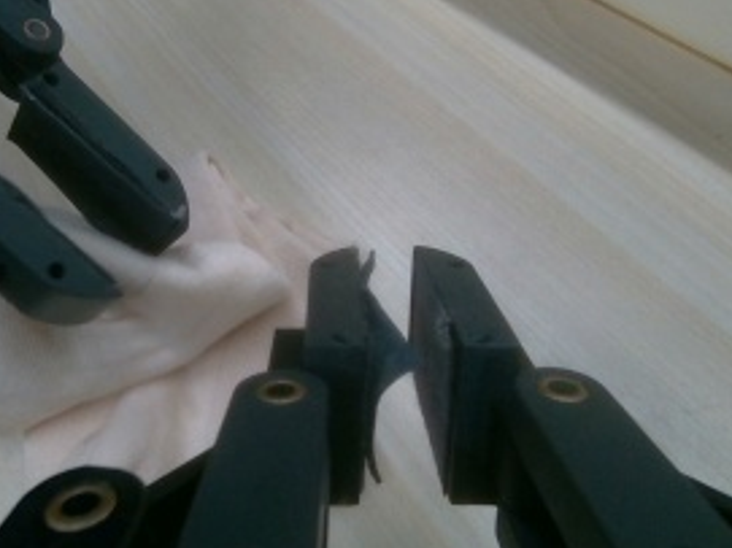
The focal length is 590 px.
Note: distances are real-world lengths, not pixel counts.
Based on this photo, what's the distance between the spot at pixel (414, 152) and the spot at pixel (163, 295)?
approx. 8.7 cm
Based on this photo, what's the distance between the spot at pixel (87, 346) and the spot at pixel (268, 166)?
approx. 7.8 cm
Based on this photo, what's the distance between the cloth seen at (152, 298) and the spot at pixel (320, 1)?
approx. 14.0 cm
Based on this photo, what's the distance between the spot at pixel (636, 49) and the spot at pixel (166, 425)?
approx. 17.7 cm
